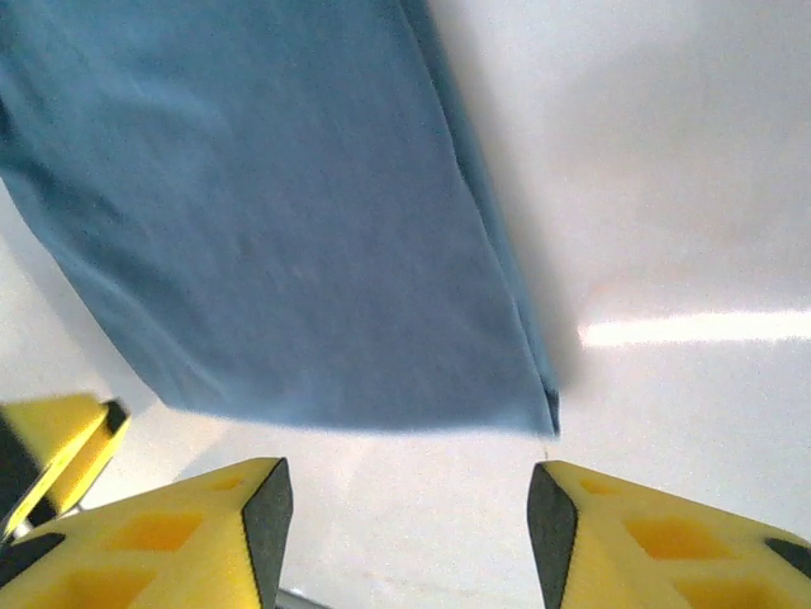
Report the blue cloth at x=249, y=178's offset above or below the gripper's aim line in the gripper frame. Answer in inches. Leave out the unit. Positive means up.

1.3

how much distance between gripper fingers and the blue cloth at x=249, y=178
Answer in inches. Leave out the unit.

4.8

